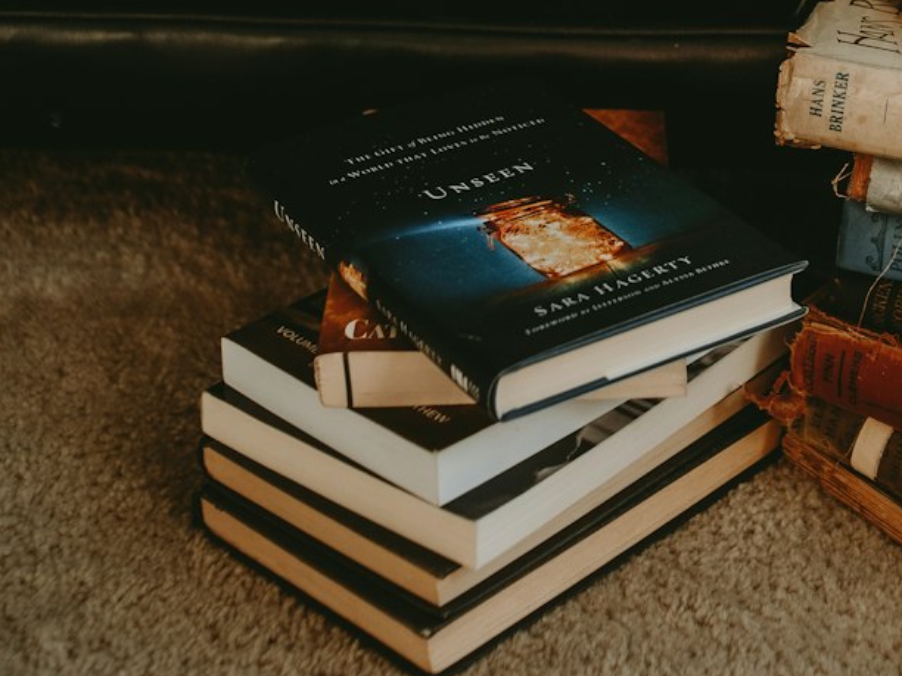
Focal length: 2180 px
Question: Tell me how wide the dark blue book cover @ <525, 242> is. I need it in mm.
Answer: 123

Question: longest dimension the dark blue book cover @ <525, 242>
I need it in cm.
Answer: 22.2

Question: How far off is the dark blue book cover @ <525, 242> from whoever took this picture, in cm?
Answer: 85.6

